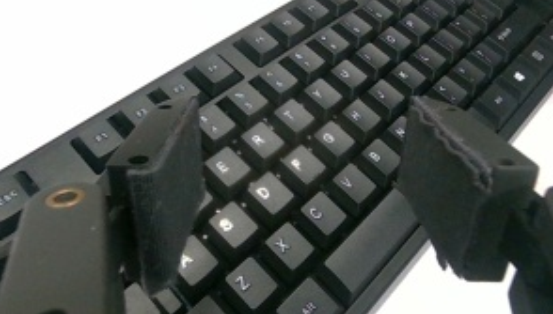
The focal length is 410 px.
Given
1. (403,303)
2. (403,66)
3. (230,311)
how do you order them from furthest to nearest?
1. (403,66)
2. (403,303)
3. (230,311)

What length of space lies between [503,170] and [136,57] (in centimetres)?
18.1

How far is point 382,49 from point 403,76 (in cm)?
2.1

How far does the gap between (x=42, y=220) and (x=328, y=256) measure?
10.0 cm

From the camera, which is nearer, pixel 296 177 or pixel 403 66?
pixel 296 177

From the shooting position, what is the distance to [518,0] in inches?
9.80

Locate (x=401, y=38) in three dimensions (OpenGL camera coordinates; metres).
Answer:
(0.064, 0.060, -0.208)

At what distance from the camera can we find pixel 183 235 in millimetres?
93

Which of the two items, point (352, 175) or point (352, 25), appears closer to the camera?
point (352, 175)

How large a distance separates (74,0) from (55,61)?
0.045 metres

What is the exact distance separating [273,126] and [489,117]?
0.341ft

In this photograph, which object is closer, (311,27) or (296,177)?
(296,177)

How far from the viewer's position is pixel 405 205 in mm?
161

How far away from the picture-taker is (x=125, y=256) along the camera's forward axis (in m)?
0.079

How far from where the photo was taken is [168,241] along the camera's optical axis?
3.31 inches

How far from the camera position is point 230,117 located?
0.174 m

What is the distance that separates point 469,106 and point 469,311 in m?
0.096

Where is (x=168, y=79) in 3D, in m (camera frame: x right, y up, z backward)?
(-0.046, 0.033, -0.174)

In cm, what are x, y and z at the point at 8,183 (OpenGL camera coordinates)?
(-9.4, -0.9, -14.2)

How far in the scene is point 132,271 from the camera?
83mm

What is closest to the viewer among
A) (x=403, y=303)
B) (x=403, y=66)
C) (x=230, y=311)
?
(x=230, y=311)

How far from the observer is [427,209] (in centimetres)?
10.0

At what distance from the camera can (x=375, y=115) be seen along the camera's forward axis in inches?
7.09
